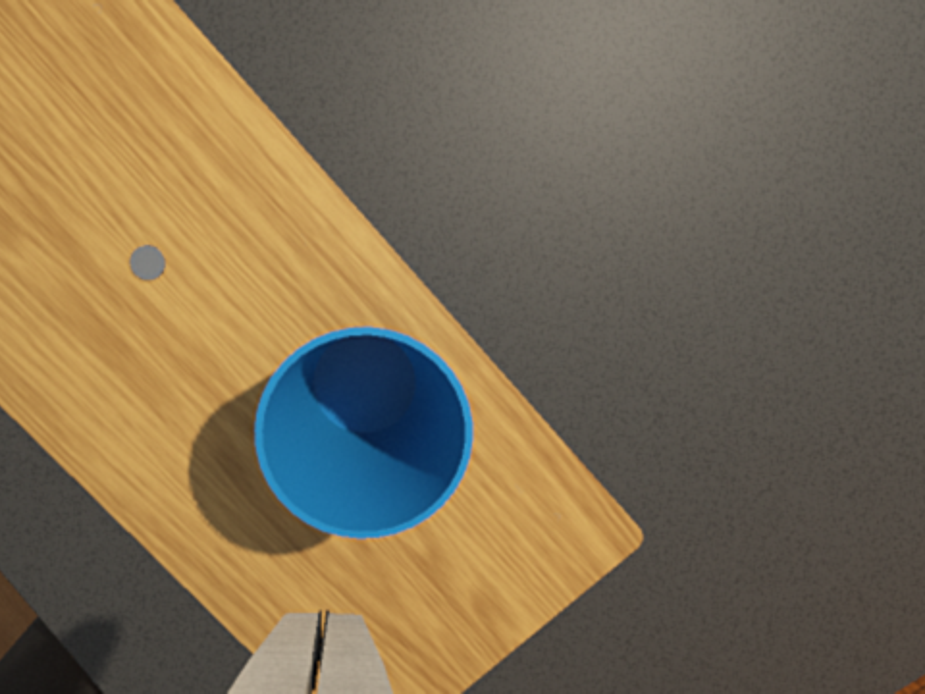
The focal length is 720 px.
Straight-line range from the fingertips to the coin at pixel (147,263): 27.5 cm.
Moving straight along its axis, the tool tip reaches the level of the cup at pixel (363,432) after 24.3 cm.
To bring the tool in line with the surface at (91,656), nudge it left.
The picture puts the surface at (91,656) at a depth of 41.0 cm.
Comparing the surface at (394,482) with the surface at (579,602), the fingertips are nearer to the surface at (394,482).
